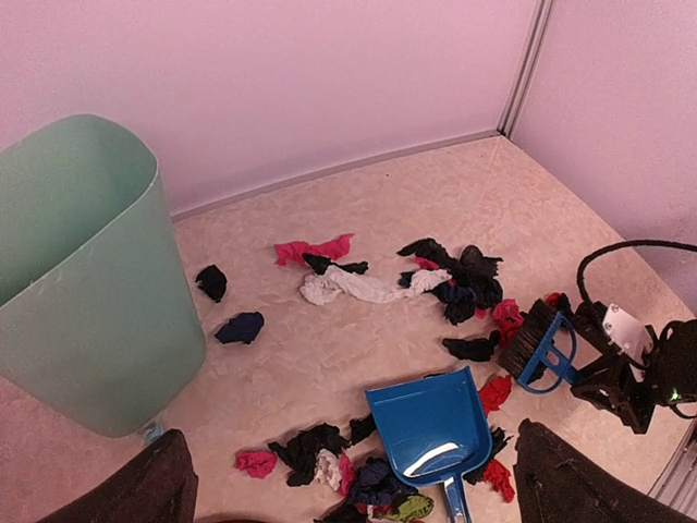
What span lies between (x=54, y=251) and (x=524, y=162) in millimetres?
862

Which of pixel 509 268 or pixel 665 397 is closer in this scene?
pixel 665 397

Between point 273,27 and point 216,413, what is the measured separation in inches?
19.53

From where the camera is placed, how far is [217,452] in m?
0.353

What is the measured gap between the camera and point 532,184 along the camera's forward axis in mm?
720

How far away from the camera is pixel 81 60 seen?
1.132 feet

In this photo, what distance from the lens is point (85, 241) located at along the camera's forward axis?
374 millimetres

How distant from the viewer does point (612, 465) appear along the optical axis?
1.172ft

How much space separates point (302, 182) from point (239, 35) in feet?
0.939

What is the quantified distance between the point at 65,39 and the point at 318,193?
45.3 cm

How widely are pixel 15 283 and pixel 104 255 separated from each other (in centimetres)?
23.4

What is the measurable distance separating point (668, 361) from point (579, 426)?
0.579 ft

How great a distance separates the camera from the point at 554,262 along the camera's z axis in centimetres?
58.1

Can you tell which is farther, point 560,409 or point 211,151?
point 211,151

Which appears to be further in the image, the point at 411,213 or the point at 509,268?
the point at 411,213

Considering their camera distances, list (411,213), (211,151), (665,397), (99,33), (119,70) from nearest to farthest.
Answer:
(665,397) < (99,33) < (119,70) < (211,151) < (411,213)

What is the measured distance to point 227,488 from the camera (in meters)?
0.329

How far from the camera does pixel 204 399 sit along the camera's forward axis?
391mm

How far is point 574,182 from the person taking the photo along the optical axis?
0.785 m

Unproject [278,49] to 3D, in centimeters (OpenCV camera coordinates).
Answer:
(-10.2, -30.3, 48.7)

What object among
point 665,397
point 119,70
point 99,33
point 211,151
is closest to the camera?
point 665,397

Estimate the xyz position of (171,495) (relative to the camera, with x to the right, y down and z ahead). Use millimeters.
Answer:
(-49, 65, 85)

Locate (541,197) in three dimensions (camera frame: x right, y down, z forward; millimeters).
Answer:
(383, -128, 696)
